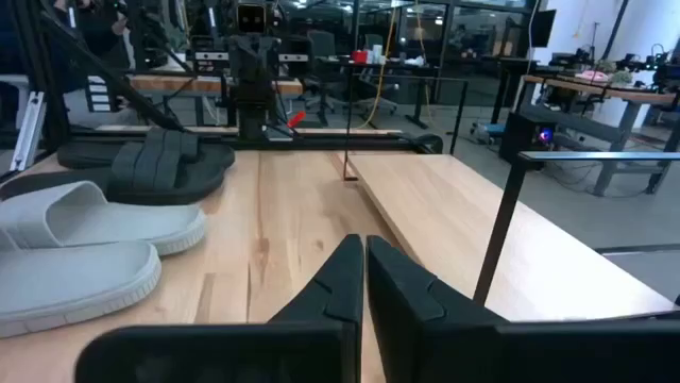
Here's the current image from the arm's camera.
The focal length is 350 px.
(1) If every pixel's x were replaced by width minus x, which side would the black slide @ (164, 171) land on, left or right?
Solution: right
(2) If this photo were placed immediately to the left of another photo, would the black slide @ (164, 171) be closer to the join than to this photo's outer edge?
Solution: no
